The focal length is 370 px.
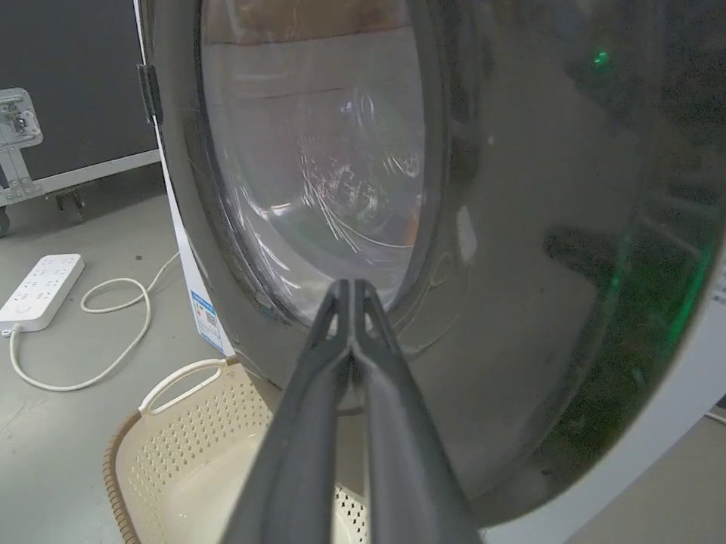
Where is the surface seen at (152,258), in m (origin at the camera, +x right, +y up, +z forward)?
(-0.548, 0.036, 0.925)

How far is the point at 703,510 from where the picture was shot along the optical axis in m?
0.550

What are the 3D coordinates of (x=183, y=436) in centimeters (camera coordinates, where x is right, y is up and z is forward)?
(-24.2, -22.1, 48.0)

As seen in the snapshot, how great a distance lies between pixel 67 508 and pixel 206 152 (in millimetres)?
502

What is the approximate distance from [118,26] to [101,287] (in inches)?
25.83

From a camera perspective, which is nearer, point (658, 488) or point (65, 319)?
point (658, 488)

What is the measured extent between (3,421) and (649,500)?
3.297 ft

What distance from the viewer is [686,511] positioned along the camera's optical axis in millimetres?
546

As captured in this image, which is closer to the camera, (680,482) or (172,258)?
(680,482)

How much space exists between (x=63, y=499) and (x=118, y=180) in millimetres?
1164

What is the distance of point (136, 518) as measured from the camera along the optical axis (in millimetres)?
353

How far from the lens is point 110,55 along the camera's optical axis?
875mm

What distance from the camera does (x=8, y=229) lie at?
943 millimetres

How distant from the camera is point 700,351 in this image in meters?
0.213

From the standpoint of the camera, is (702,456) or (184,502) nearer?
(184,502)

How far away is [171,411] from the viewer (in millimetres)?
452

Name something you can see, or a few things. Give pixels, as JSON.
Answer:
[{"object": "door", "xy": [525, 265]}]

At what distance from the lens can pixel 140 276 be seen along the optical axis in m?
0.853
